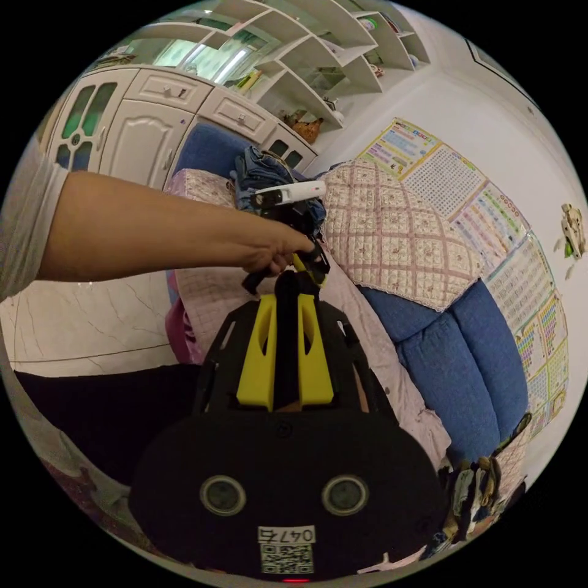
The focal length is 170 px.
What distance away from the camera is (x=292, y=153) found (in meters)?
1.176

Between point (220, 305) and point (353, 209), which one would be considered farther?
point (353, 209)

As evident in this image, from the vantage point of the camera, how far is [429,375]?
63.6cm

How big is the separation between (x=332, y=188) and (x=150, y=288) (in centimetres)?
121.6

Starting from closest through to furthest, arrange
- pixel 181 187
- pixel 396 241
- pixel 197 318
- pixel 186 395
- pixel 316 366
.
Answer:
pixel 316 366
pixel 186 395
pixel 197 318
pixel 181 187
pixel 396 241

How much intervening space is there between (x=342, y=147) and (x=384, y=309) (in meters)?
1.455

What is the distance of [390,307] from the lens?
2.556ft

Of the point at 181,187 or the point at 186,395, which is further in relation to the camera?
the point at 181,187

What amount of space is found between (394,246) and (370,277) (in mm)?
202

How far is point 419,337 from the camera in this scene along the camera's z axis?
729 mm

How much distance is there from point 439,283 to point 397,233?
32.8 cm

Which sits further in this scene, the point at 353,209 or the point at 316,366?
the point at 353,209

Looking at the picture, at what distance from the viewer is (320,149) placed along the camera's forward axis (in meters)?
1.249

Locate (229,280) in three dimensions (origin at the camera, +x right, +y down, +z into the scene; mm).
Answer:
(-167, -50, 408)

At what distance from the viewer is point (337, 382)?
6.6cm

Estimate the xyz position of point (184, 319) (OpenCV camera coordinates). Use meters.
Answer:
(-0.259, 0.044, 0.345)

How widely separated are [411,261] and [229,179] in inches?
40.82

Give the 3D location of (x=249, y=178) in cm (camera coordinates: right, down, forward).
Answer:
(-19.7, -49.9, 59.2)

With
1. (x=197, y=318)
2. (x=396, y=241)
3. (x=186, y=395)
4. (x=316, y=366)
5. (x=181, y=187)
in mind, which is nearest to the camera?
(x=316, y=366)

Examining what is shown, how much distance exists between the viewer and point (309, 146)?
1159 mm

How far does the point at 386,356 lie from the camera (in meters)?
0.676

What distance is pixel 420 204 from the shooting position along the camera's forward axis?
736 mm
